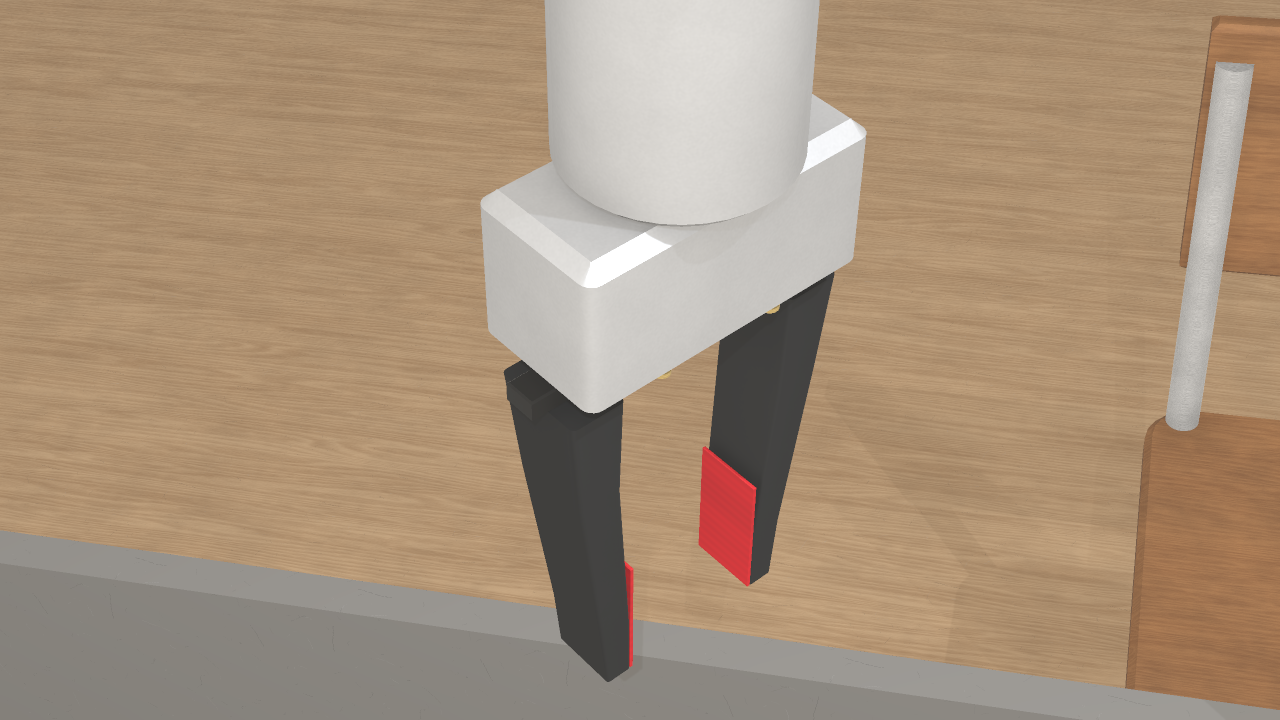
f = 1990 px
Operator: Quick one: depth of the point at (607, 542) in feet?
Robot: 1.6
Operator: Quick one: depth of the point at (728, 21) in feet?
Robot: 1.3
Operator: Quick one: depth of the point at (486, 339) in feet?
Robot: 8.6
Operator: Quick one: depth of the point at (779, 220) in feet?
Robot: 1.5
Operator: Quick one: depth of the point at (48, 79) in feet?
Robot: 10.5
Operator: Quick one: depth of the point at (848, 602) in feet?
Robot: 7.3
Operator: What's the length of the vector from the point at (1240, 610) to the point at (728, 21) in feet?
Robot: 4.2
